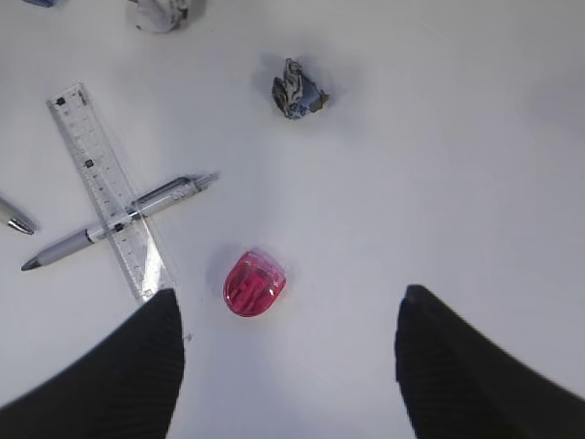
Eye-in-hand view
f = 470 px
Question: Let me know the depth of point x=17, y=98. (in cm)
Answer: 33.6 cm

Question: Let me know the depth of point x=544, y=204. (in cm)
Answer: 33.3 cm

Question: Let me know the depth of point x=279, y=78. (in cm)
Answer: 31.5 cm

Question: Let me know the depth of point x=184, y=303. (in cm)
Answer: 34.5 cm

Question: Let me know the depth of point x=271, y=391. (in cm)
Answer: 34.9 cm

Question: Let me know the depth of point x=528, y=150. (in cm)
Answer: 33.0 cm

